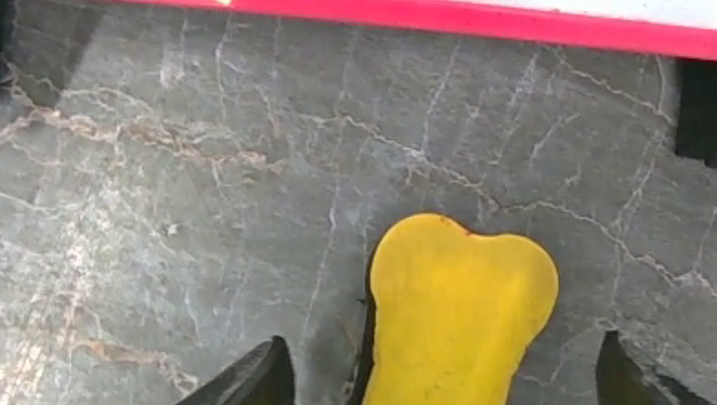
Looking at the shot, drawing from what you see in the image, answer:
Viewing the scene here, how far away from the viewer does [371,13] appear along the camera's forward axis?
0.483 ft

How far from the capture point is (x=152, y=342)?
0.563 feet

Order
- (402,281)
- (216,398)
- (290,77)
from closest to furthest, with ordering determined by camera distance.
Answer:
(216,398), (402,281), (290,77)

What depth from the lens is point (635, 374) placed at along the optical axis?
0.381ft

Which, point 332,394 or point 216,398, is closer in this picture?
point 216,398

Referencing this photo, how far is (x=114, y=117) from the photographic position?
174mm

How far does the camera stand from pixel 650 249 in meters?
0.173

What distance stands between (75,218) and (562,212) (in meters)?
0.104

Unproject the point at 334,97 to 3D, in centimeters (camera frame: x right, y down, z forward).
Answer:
(-0.5, -2.2, 17.4)

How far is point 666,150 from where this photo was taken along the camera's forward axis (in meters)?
0.174

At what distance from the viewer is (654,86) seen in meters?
0.174

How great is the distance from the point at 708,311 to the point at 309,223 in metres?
0.093

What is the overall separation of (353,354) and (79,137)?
0.073 m

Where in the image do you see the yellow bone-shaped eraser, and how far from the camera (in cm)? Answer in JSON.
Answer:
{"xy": [433, 394], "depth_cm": 15.3}

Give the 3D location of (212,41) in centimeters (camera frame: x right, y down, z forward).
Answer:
(-3.0, -3.4, 17.5)

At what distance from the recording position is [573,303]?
17.2 centimetres

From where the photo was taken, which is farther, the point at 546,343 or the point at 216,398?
the point at 546,343

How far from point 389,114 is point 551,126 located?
3.6cm
